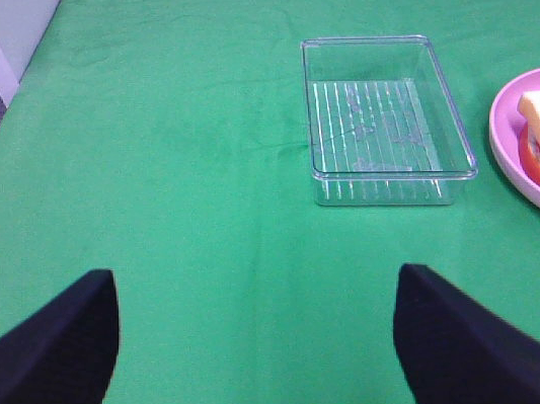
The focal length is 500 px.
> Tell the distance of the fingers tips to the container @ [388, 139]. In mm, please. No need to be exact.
around 401mm
